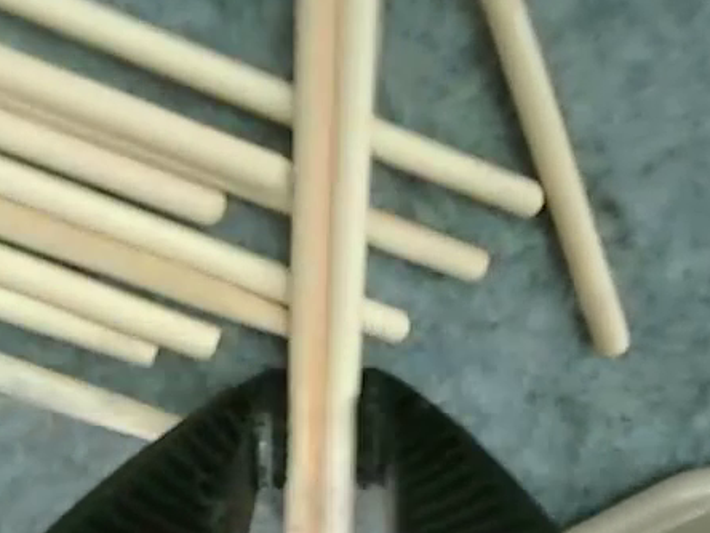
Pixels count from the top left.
Is point 69,208 nearer the camera than the basket @ 702,532 is? -> Yes
Where along the depth axis is point 675,472, counting from the camera, in cm? -> 15.8
Let me know the depth of point 99,0. I need it in cm. -> 11.8
What depth does the camera see point 622,341 at, in cm? -> 14.4
the camera and point 138,16 less than 6 centimetres apart? -> No
Estimate the true distance between the basket @ 702,532 and point 99,0. I need it in cm. -> 14.9
